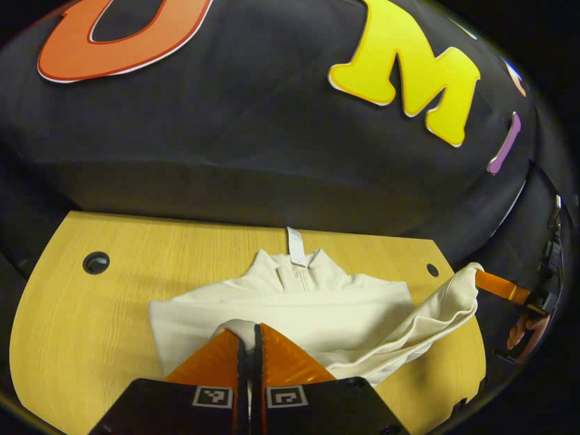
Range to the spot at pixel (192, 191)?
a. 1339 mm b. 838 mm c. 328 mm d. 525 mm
c.
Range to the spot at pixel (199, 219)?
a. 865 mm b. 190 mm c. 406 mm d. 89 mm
c.
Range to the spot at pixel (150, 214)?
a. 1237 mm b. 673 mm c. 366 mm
c.
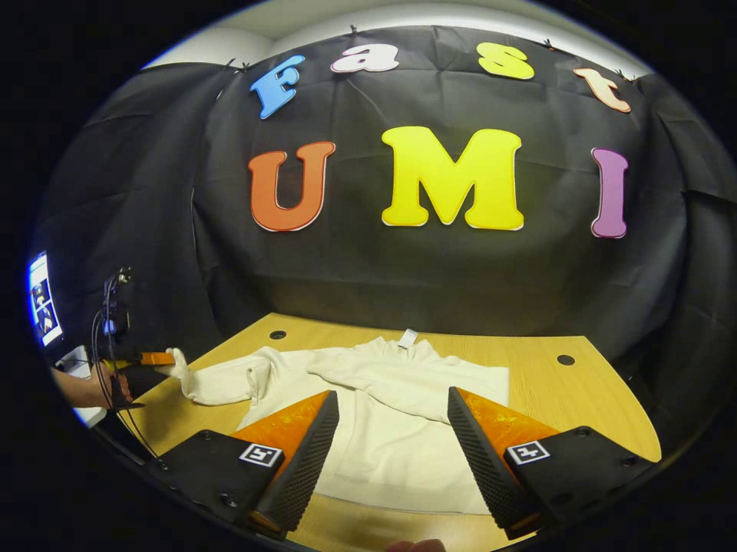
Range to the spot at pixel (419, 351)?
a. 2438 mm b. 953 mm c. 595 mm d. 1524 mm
c.
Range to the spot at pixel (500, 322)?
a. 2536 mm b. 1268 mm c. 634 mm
c.
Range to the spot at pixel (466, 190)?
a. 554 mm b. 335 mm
a.
